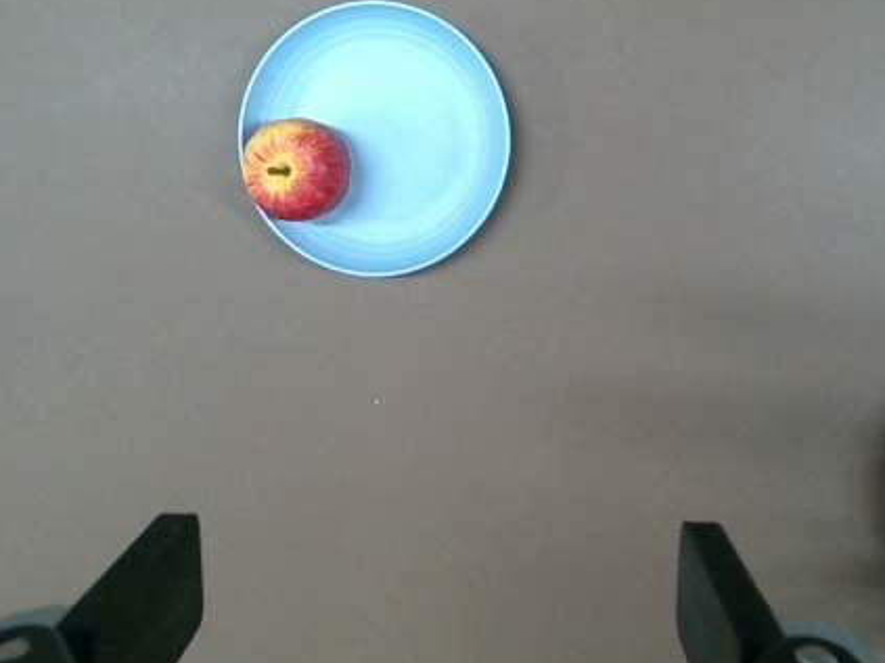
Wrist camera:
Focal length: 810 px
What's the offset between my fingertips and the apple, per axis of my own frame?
12.7cm left, 9.3cm up, 40.3cm forward

